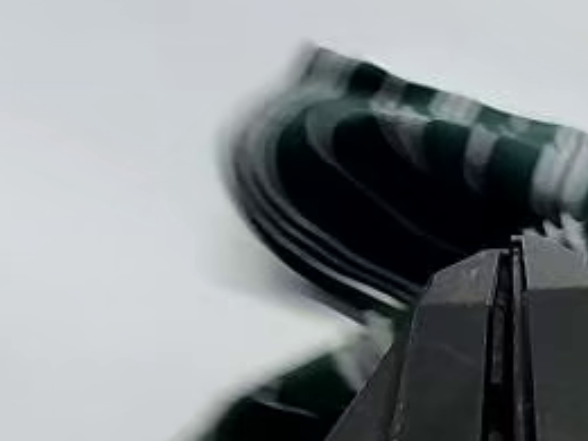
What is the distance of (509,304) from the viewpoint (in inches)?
3.00

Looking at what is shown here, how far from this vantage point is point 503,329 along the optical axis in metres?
0.073

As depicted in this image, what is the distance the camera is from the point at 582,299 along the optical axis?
0.070 meters

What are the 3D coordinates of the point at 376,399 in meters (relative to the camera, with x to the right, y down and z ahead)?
(0.008, 0.018, 0.067)

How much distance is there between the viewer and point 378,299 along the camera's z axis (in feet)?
0.621

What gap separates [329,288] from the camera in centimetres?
19.5

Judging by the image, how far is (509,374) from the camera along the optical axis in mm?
68

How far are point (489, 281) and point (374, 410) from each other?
2.3 cm

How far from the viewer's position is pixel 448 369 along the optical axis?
66 mm

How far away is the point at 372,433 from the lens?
0.210 feet

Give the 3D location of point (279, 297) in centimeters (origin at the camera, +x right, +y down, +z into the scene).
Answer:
(-0.4, 2.2, 19.8)

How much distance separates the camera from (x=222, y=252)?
212 mm

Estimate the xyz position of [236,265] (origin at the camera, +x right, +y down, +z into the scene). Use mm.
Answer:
(-16, 13, 208)
